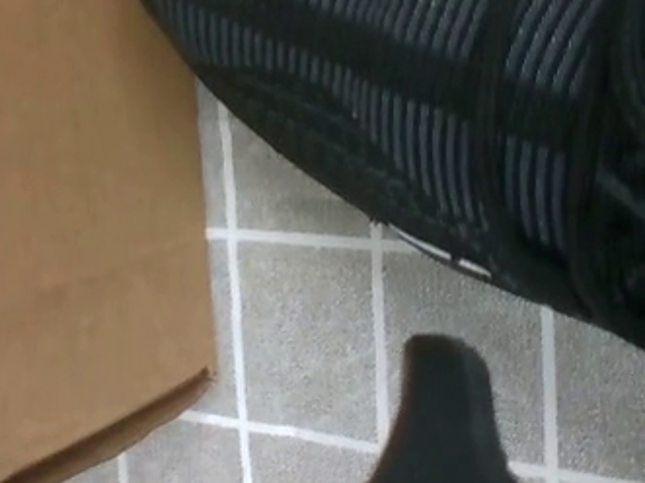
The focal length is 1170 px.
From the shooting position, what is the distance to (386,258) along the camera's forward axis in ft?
0.803

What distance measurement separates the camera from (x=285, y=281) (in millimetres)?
259

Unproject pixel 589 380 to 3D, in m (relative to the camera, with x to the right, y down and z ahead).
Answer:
(0.051, 0.027, 0.228)

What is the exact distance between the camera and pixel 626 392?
22.5cm

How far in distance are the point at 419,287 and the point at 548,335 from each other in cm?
2.8

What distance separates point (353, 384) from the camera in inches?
10.10

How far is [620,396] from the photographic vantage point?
0.225 meters

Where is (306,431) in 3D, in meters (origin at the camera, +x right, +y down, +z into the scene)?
(-0.004, 0.043, 0.266)

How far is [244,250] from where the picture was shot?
0.263 meters

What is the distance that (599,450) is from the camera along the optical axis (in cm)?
23.0

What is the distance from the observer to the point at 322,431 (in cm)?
26.4

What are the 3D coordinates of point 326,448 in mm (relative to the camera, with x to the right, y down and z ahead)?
(1, 46, 264)

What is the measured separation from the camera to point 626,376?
224 mm
